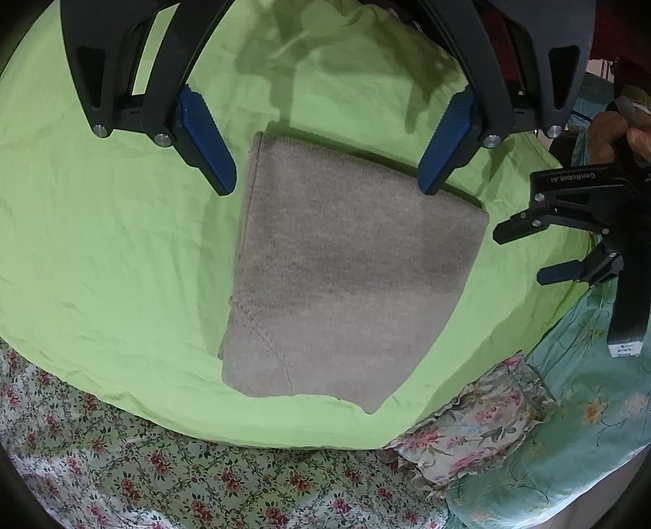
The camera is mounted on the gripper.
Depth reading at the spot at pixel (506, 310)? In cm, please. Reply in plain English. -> 35.3 cm.
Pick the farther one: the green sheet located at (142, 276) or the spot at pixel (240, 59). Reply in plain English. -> The green sheet located at (142, 276) is more distant.
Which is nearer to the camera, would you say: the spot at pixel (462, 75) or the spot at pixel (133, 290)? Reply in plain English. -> The spot at pixel (462, 75) is the nearer one.
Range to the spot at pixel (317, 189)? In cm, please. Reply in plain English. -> The camera is 17.6 cm from the spot at pixel (317, 189).
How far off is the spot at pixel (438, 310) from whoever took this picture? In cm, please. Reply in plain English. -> Roughly 22.3 cm.
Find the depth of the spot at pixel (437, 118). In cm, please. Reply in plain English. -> It's roughly 18.1 cm from the lens.
